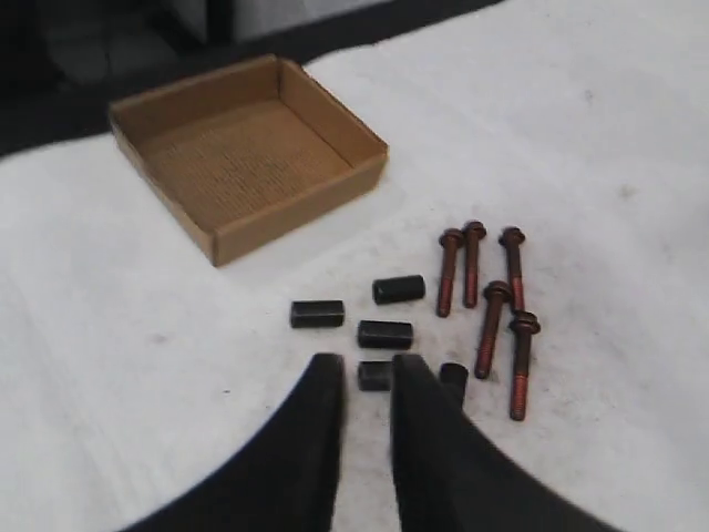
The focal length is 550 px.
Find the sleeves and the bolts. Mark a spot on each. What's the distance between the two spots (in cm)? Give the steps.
Sleeves: pixel (386, 333), depth ≈ 34.8 cm
Bolts: pixel (489, 328), depth ≈ 37.4 cm
Offset across the image ≈ 7.2 cm
Depth offset = 37.4 - 34.8 = 2.6 cm
Straight-line distance = √(offset across the image² + depth offset²) = √(7.2² + 2.6²) = 7.7 cm
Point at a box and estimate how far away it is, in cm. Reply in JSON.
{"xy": [300, 217], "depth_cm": 40.4}
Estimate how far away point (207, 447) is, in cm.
30.3
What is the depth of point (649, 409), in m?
0.36
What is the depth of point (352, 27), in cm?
61.4
